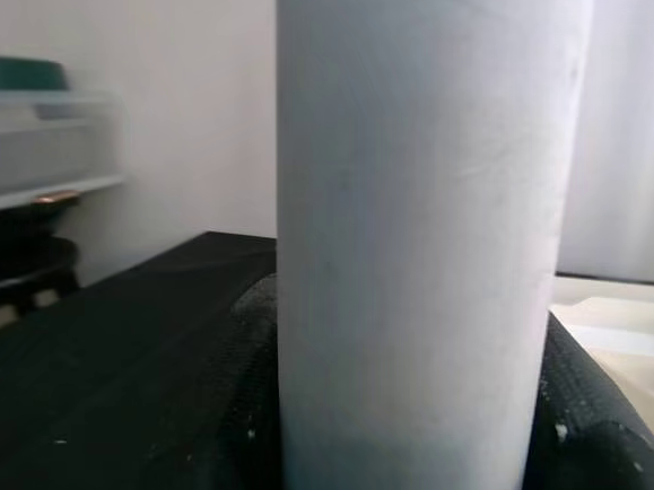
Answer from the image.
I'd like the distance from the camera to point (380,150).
The depth is 51 mm.
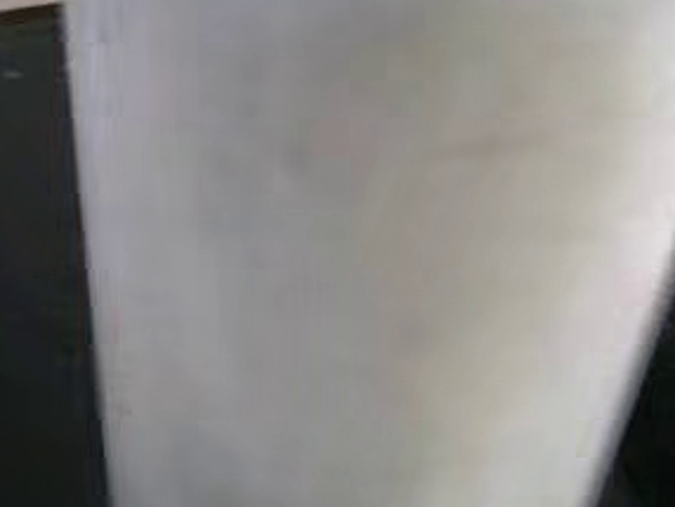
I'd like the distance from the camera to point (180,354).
The depth is 66 mm.
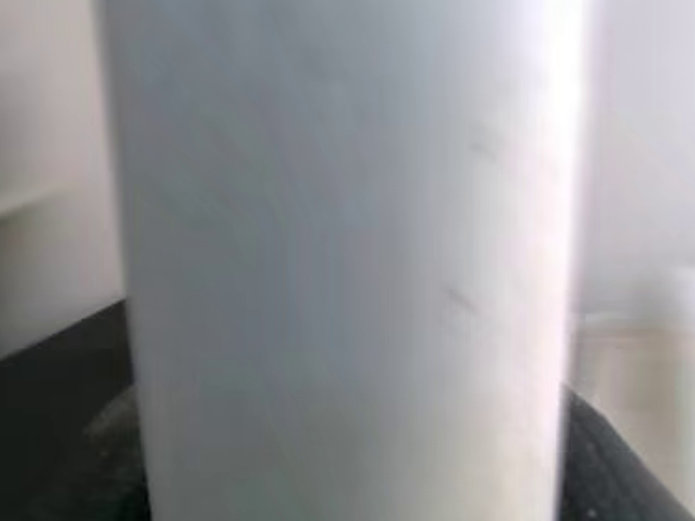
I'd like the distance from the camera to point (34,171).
The depth is 833 mm.
